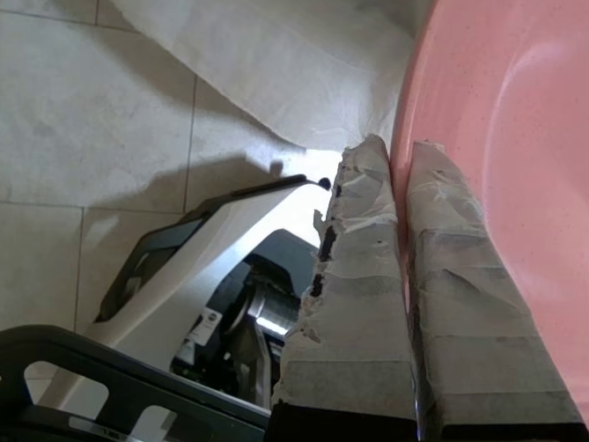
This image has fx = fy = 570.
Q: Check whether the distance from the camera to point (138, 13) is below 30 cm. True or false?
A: false
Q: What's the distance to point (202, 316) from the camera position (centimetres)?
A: 96.5 cm
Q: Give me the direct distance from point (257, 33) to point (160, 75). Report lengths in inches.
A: 17.0 in
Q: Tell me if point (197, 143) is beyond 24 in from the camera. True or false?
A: true
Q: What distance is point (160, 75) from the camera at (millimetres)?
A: 1088 mm
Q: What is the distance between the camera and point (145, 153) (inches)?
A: 43.6 in
